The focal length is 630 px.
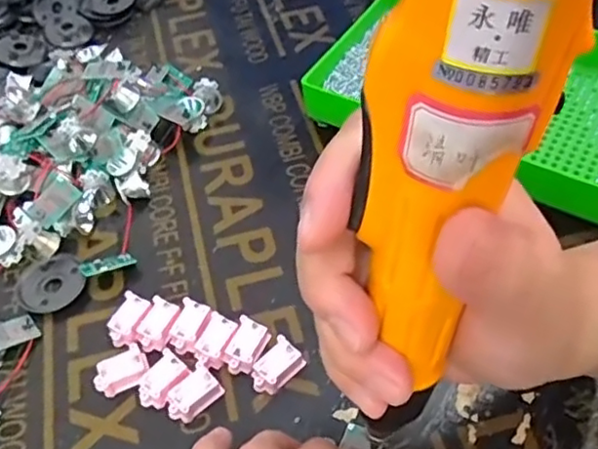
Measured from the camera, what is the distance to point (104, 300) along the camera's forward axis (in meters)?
0.387

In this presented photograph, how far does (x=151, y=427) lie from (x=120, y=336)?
5.6 centimetres

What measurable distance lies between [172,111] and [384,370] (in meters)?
0.316

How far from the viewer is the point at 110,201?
430 mm

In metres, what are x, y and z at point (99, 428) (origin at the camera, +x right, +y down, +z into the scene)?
(-0.107, 0.109, 0.335)

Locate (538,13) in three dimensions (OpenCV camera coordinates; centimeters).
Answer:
(4.7, -4.2, 12.6)

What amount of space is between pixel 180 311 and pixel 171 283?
31mm

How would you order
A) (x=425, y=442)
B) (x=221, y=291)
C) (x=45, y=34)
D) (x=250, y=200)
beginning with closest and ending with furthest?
(x=425, y=442) < (x=221, y=291) < (x=250, y=200) < (x=45, y=34)

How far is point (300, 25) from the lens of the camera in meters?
0.554

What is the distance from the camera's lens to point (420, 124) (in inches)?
6.01

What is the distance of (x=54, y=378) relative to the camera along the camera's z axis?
35.6 cm

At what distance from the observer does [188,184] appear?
0.441 meters

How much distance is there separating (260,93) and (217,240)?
0.150 m

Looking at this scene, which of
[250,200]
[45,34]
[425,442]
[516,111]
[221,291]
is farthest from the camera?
[45,34]

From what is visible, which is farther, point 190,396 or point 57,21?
point 57,21

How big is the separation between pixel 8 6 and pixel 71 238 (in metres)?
0.283

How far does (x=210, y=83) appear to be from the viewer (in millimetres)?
487

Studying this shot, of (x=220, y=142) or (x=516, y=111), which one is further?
(x=220, y=142)

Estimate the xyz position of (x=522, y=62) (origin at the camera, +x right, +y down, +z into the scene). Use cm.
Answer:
(4.7, -3.4, 13.3)

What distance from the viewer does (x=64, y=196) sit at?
412 millimetres

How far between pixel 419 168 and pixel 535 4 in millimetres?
48

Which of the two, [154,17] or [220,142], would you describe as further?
[154,17]

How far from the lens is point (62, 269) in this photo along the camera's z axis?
15.63 inches
